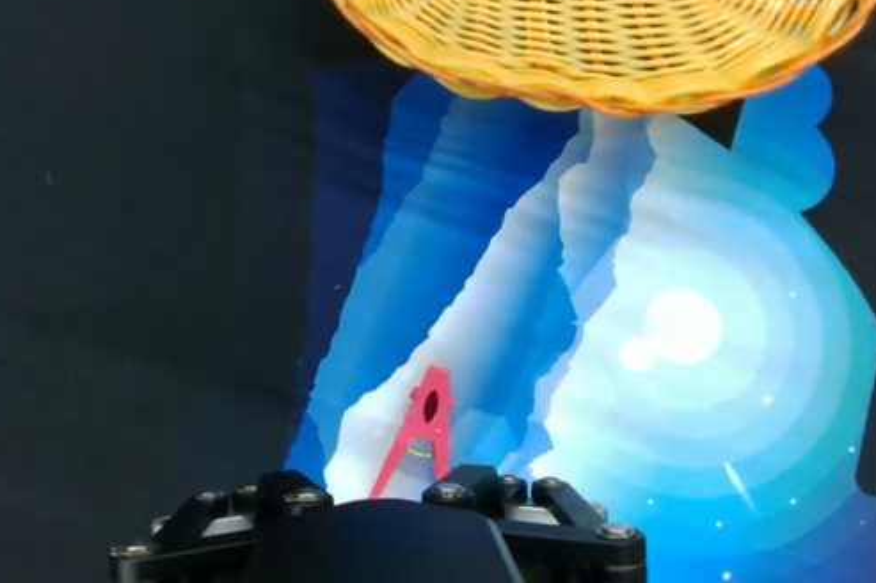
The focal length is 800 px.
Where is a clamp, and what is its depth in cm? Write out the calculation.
Pixel: (418, 432)
Endpoints: (400, 429), (451, 450)
Apparent size = sqrt((451 - 400)**2 + (450 - 429)**2) = 55 px
True size ~ 2.0 cm
Depth = focal length * true size / apparent size = 800 * 2.0 / 55 = 29.1 cm
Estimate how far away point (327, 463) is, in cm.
30.1
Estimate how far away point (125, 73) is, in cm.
33.3
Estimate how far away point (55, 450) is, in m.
0.302
